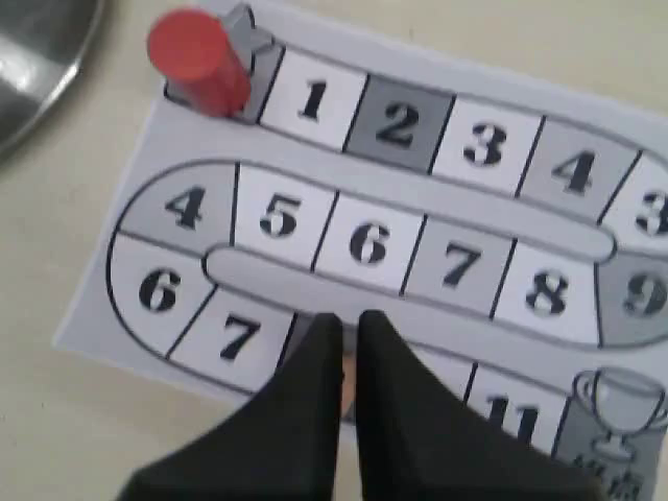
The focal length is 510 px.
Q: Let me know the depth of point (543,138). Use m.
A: about 0.265 m
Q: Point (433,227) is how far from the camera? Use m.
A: about 0.262 m
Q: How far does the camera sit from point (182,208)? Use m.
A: about 0.266 m
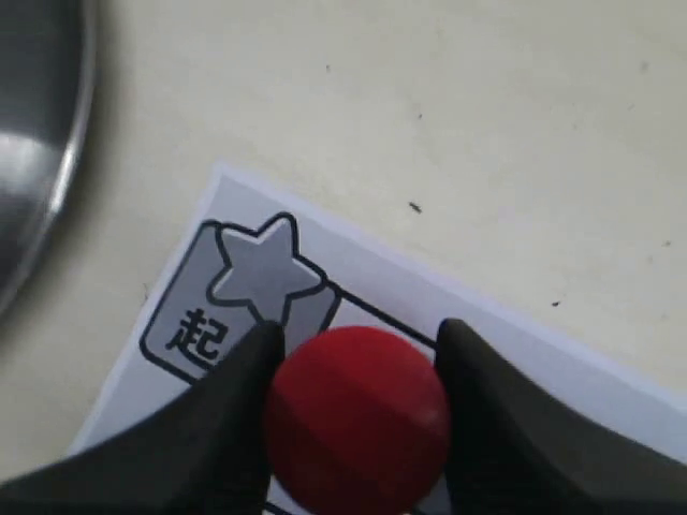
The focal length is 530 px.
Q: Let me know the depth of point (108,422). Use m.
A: about 0.176 m
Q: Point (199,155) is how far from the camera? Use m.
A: about 0.182 m
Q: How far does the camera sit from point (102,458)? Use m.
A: about 0.064 m
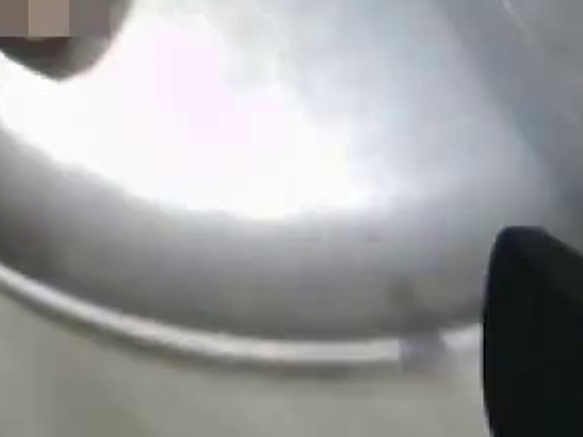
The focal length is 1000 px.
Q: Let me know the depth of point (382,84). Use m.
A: about 0.205 m
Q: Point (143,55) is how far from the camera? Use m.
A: about 0.206 m
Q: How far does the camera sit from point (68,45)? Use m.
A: about 0.206 m
